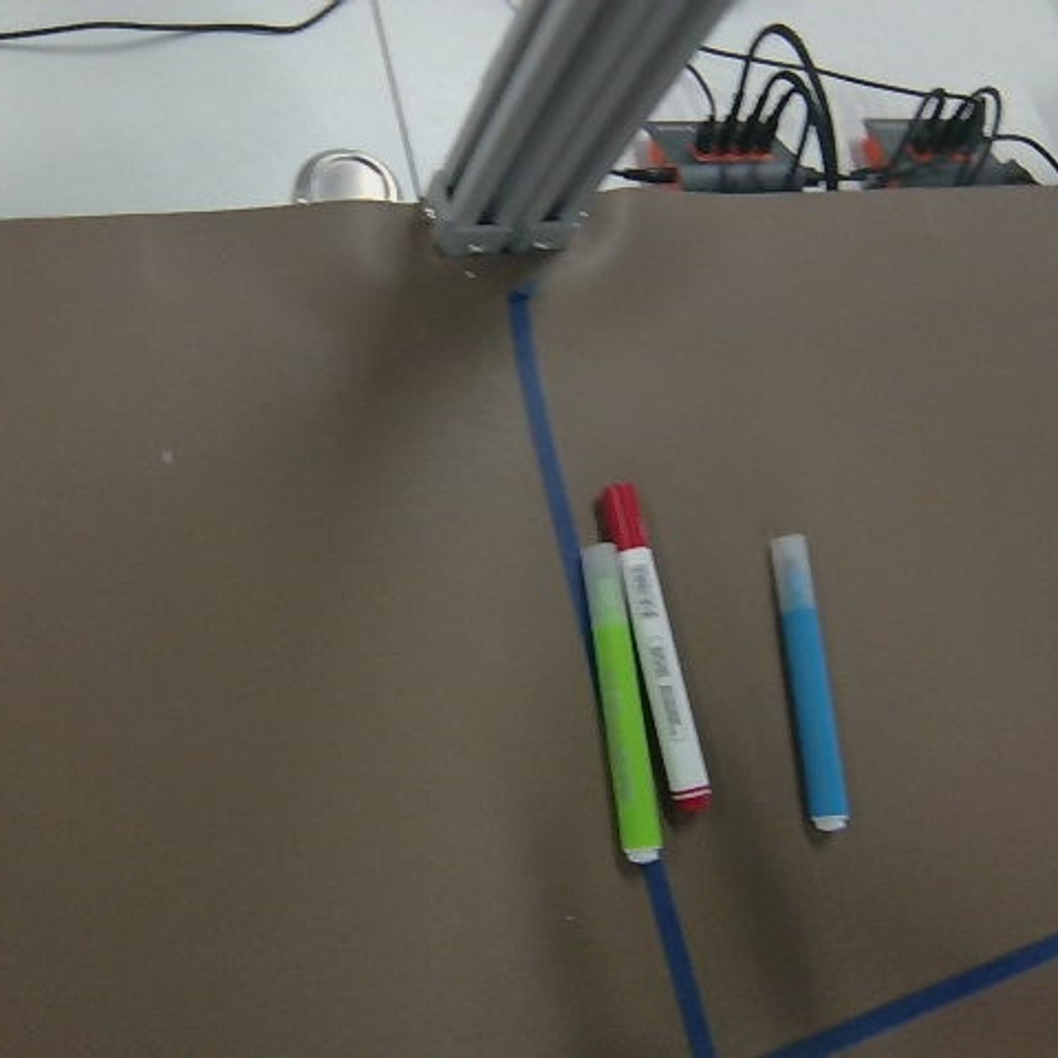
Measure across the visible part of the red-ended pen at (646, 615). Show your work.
Real span ≈ 14.1 cm
Edge pixels: (614, 486), (696, 809)
Span in pixels = sqrt((696 - 614)^2 + (809 - 486)^2) = 333 px
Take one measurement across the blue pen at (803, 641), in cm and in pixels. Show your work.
Real span ≈ 13.2 cm
Edge pixels: (789, 537), (831, 829)
Span in pixels = sqrt((831 - 789)^2 + (829 - 537)^2) = 295 px
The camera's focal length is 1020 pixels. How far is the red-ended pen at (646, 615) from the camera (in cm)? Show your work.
Distance from the camera = focal length * real span / span in pixels = 1020 * 14.1 / 333 = 43.2 cm
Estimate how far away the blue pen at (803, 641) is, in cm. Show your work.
Distance from the camera = focal length * real span / span in pixels = 1020 * 13.2 / 295 = 45.6 cm
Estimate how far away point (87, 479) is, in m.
0.397
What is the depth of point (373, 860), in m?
0.387
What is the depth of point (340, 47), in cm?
61.7
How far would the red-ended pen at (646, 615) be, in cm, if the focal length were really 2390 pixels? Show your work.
Distance from the camera = focal length * real span / span in pixels = 2390 * 14.1 / 333 = 101.2 cm
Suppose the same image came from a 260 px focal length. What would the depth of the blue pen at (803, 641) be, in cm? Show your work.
Distance from the camera = focal length * real span / span in pixels = 260 * 13.2 / 295 = 11.6 cm
